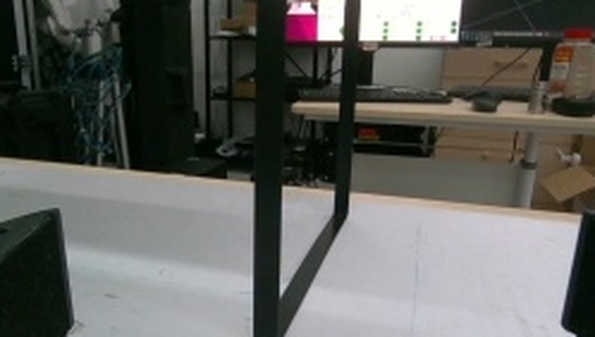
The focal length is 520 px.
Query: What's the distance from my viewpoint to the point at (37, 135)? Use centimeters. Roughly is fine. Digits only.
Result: 196
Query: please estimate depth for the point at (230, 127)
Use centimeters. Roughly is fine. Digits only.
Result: 357
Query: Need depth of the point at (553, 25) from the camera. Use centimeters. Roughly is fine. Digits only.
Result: 155
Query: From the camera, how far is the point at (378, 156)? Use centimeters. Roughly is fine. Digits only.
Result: 181
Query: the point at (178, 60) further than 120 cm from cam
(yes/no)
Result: yes
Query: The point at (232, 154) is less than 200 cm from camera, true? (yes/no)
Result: no
